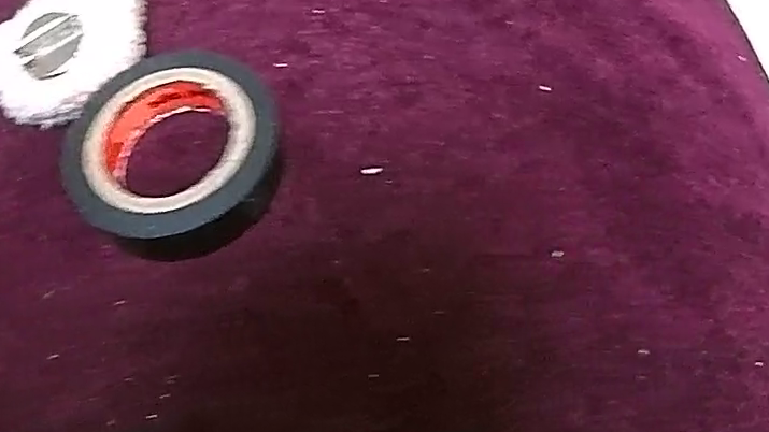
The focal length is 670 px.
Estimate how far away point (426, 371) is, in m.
0.16
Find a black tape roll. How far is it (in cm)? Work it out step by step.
Position in the image: (189, 224)
Endpoints: (84, 219), (269, 95)
Span in the image = √((269 − 84)² + (219 − 95)²) = 223 px
Actual span ≈ 6.0 cm
Depth = focal length × actual span ÷ span in the image = 670 × 6.0 ÷ 223 = 18.0 cm
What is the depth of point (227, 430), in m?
0.16
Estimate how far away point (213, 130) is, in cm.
19.4
